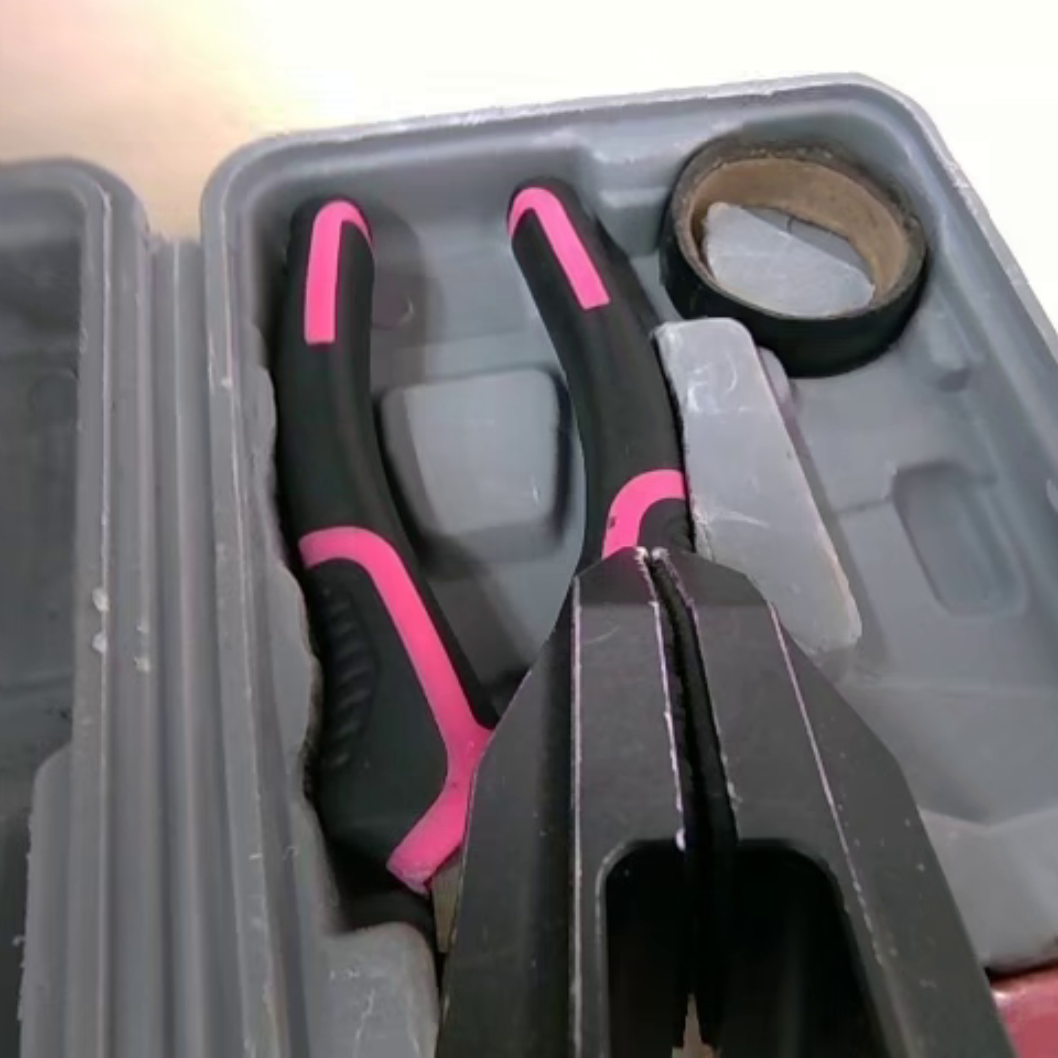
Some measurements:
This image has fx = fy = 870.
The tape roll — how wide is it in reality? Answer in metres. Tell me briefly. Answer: roughly 0.038 m
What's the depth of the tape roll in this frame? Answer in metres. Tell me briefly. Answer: Around 0.132 m.
